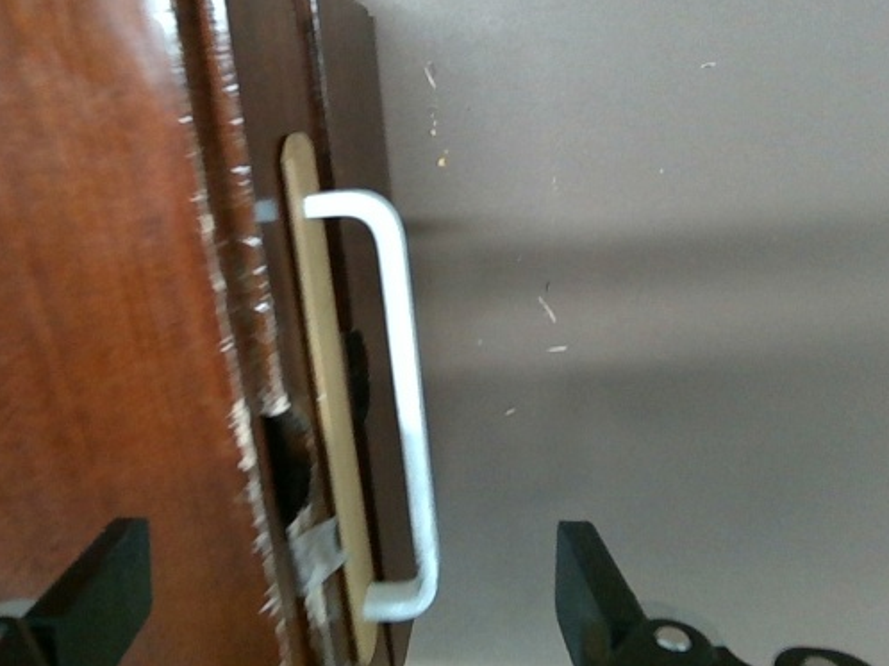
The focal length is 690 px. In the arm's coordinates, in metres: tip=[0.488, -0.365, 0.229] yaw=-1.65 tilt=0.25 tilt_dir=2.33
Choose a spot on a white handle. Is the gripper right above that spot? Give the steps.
White handle: pixel (395, 599)
Going straight down, the gripper lands at: (408, 391)
Gap right in the picture ≈ -0.006 m
Gap up in the picture ≈ -0.082 m
Picture right, in the arm's axes = (cos(yaw), sin(yaw)) = (cos(-1.65), sin(-1.65)) = (-0.079, -0.997)
Picture up, in the arm's axes = (-sin(yaw), cos(yaw)) = (0.997, -0.079)
Move = gap right × picture right + gap up × picture up = -0.006 × (-0.079, -0.997) + (-0.082) × (0.997, -0.079) = (-0.081, 0.012) m
New position = tip + move = (0.488, -0.365) + (-0.081, 0.012) = (0.407, -0.353) m
Distance to move = √((-0.081)² + 0.012²) = 0.082 m
Lined up (within 0.02 m)? 0.082 ≥ 0.02, so no
